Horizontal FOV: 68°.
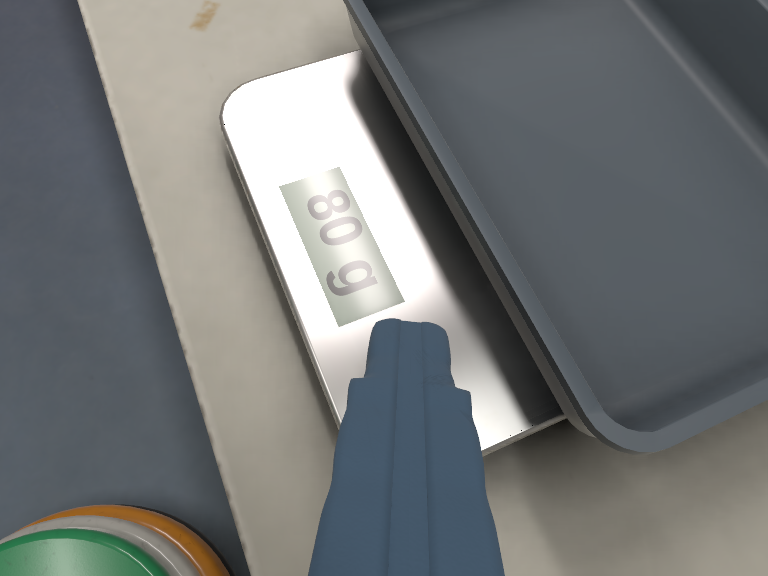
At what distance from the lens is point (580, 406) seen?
0.471ft

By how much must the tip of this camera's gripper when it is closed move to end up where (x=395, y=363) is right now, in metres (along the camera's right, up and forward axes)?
(-0.004, -0.001, -0.030)

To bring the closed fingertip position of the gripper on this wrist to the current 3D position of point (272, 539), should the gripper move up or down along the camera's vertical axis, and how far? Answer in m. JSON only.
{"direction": "down", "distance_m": 0.061}

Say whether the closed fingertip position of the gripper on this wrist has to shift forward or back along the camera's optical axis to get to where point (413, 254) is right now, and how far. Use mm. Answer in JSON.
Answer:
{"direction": "forward", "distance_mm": 33}

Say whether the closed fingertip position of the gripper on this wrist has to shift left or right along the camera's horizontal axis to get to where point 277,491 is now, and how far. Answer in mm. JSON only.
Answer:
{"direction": "left", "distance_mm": 41}

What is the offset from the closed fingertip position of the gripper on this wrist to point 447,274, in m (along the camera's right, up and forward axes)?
(0.015, 0.022, 0.030)

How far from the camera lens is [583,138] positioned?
0.222m

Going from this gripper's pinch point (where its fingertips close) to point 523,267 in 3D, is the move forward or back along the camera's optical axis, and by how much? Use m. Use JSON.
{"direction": "forward", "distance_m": 0.030}

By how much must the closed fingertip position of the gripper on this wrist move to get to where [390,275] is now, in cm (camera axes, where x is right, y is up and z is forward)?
(-0.5, 2.2, 2.8)

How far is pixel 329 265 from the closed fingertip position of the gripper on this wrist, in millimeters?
46

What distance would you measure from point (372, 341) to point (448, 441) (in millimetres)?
47

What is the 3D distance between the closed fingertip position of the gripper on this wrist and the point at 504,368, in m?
0.037

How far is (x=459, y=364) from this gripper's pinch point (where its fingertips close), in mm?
25

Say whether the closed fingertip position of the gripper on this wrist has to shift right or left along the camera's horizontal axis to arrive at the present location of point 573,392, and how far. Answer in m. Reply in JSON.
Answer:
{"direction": "right", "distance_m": 0.041}

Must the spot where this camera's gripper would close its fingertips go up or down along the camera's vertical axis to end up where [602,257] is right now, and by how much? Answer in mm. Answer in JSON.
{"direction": "up", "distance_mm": 28}

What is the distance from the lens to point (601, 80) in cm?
23.5

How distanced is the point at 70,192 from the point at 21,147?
0.160m

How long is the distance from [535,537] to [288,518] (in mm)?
78

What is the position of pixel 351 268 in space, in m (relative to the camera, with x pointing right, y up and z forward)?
(-0.011, 0.007, 0.196)

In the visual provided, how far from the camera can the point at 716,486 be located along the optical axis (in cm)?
18.8
